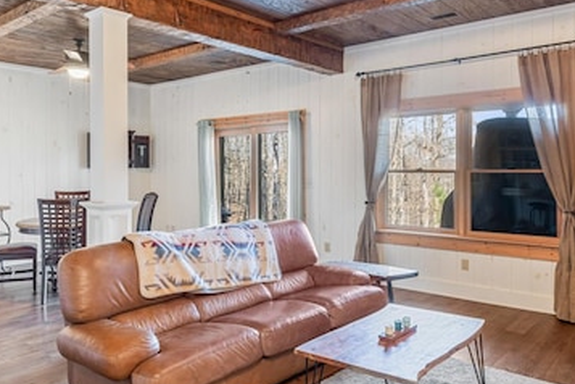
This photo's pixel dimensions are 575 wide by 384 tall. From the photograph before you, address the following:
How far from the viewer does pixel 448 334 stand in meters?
2.68

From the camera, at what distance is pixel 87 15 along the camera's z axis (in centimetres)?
386

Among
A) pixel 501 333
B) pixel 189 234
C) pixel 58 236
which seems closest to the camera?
pixel 189 234

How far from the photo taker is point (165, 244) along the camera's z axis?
126 inches

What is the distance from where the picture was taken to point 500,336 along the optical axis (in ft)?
13.4

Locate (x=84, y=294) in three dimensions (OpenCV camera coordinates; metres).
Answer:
(-1.09, 0.55, 2.72)

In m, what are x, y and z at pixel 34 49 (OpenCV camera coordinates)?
(-2.91, -1.62, 6.02)

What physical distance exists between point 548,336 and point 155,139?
250 inches

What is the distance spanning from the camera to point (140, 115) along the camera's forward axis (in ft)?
27.6

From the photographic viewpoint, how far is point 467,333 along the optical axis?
8.88ft

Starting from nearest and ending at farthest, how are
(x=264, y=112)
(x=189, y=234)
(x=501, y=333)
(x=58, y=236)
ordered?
(x=189, y=234) → (x=501, y=333) → (x=58, y=236) → (x=264, y=112)

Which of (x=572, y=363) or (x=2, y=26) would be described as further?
(x=2, y=26)

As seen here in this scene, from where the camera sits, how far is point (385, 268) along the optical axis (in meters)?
4.48

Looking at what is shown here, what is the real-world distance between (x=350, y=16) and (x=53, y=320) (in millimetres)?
3615

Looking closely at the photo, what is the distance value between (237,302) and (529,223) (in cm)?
310

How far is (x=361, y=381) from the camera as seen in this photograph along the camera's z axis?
3.08m

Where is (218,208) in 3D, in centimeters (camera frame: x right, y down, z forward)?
(-101, 26, 752)

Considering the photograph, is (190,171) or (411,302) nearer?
(411,302)

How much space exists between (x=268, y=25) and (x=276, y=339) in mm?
3275

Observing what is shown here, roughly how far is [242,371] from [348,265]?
73.9 inches

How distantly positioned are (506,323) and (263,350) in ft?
8.57

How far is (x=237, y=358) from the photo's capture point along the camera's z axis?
2613mm

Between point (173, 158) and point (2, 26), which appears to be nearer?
point (2, 26)
